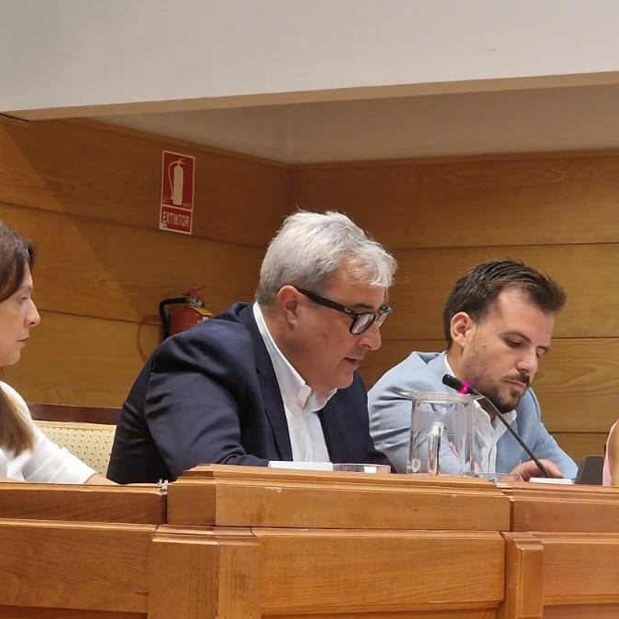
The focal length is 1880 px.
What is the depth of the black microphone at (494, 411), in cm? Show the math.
Edge pixels: (445, 377), (543, 478)
Actual span across the line of sight: about 24.2 cm
Span in pixels = sqrt((543 - 445)^2 + (478 - 377)^2) = 141 px
Distance = focal length * actual span / span in pixels = 1880 * 24.2 / 141 = 322.7 cm
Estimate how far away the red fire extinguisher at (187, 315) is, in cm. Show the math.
Edge pixels: (160, 331), (210, 311)
Actual span across the line of sight: about 18.4 cm
Span in pixels = sqrt((210 - 160)^2 + (331 - 311)^2) = 54 px
Distance = focal length * actual span / span in pixels = 1880 * 18.4 / 54 = 640.6 cm
